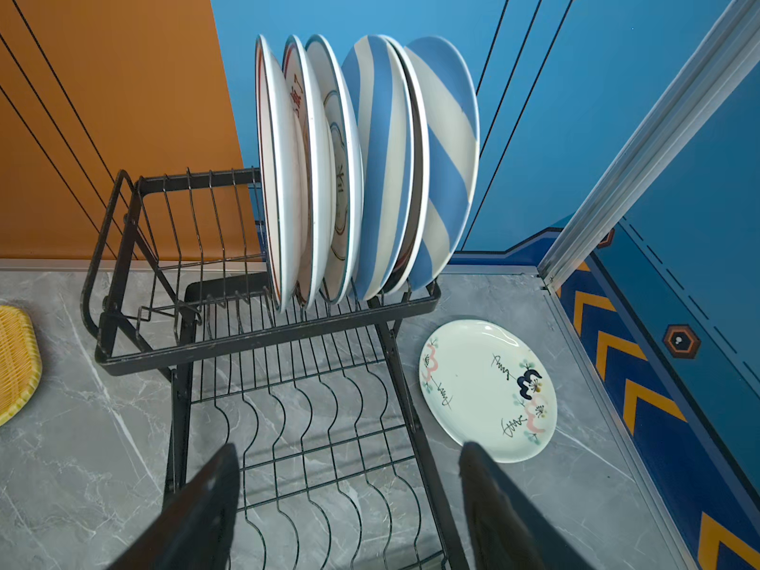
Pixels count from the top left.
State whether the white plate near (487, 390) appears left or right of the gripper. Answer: Right.
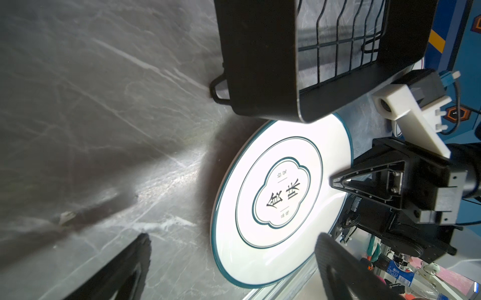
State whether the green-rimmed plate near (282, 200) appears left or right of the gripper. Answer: Right.
